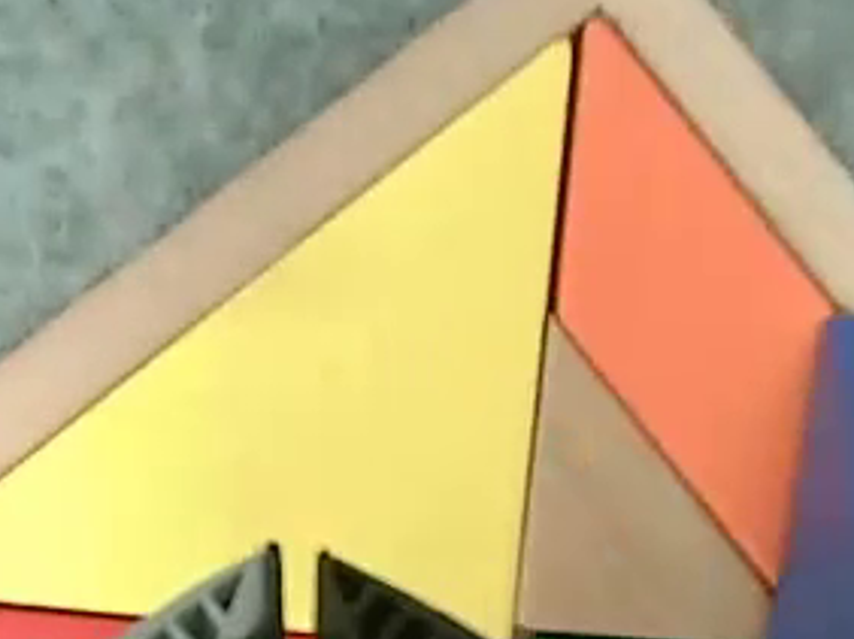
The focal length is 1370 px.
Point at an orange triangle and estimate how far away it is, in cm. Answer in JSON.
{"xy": [682, 283], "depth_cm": 14.5}
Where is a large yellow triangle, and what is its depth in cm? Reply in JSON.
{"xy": [292, 404], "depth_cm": 14.3}
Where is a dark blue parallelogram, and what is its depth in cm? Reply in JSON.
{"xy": [849, 604], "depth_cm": 12.4}
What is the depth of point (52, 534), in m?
0.141
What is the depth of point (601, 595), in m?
0.146
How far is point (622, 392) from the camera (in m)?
0.145
